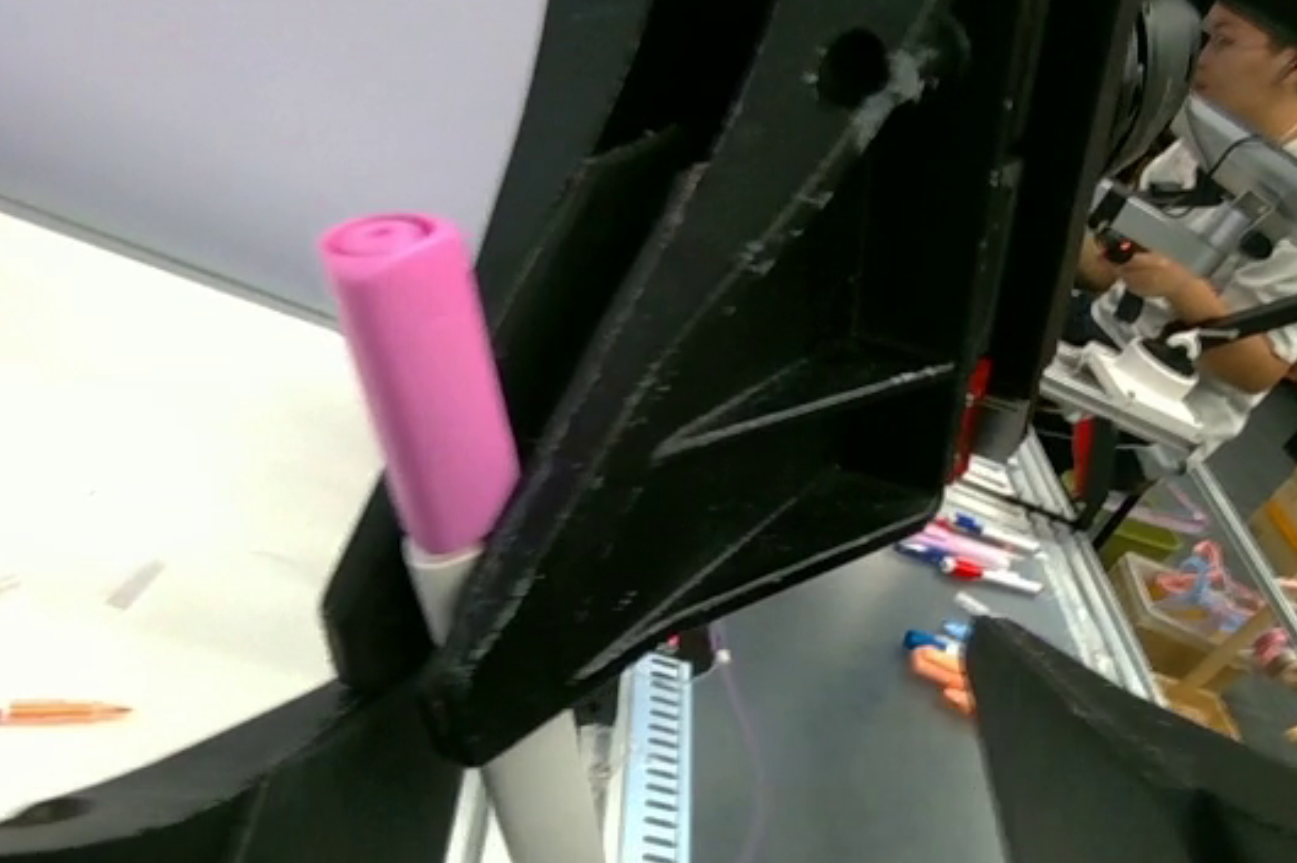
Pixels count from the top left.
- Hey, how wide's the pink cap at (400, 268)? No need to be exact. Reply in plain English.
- Approximately 1 cm.
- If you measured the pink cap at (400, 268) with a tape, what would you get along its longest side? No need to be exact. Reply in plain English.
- Somewhere around 3 cm.
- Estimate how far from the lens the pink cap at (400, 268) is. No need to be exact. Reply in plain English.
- Roughly 8 cm.
